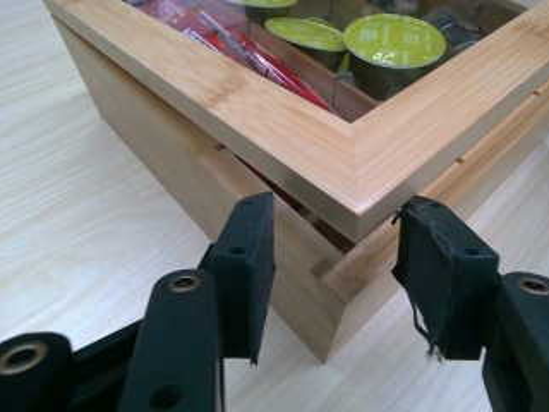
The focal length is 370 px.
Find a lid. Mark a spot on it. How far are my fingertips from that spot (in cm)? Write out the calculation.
Where the fingertips would meet: at (338, 230), depth ≈ 11.4 cm
Lid: at (393, 40), depth ≈ 19.1 cm
Forward = object depth − fingertip depth = 19.1 − 11.4 = 7.7 cm
Right of the fingertips ≈ 3.5 cm
Down from the fingertips ≈ -9.3 cm
Straight-line distance = √(forward² + right² + down²) = √(7.7² + 3.5² + (-9.3)²) = 12.6 cm
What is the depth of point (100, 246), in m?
0.205
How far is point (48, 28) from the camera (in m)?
0.332
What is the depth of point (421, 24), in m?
0.202
